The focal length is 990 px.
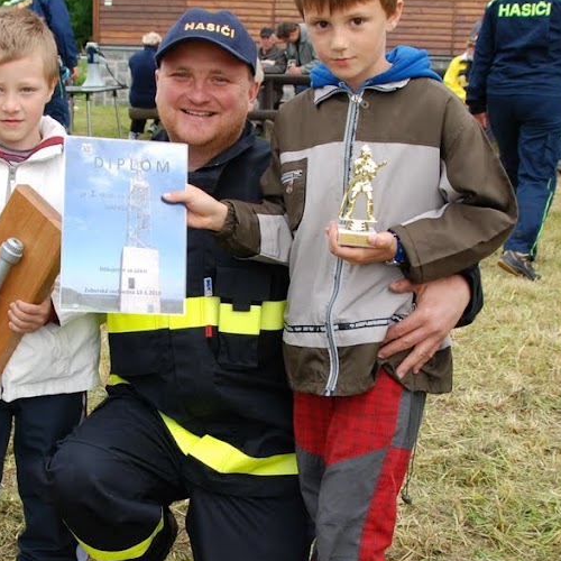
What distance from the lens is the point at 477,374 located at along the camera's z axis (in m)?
4.67

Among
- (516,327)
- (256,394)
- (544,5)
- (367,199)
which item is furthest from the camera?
(544,5)

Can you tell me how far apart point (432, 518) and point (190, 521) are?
41.1 inches

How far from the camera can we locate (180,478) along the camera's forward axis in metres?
2.62

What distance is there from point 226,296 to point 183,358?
0.19 meters

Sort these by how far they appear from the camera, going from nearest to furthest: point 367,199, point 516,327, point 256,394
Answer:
point 367,199 < point 256,394 < point 516,327

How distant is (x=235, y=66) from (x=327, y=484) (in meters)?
1.04

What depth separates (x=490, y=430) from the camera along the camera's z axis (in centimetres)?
403

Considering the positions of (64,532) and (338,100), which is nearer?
(338,100)

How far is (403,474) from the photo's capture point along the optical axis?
2268 millimetres

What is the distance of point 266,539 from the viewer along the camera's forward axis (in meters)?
2.51

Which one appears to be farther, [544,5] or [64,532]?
[544,5]

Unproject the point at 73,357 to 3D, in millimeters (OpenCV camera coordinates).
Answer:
(-547, 203, 2596)

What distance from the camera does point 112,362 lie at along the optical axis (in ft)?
8.68

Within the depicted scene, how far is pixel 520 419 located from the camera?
414 cm

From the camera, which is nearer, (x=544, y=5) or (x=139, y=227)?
(x=139, y=227)

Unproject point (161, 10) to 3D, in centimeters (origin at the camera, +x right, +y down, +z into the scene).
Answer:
(-251, -563, 2097)

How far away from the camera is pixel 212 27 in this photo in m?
2.42

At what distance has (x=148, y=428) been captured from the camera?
259cm

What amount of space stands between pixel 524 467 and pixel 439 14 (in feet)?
61.6

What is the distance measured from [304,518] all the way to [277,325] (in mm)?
519

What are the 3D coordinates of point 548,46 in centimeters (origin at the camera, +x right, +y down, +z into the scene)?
(170, -149, 653)

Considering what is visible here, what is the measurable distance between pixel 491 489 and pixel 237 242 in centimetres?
171
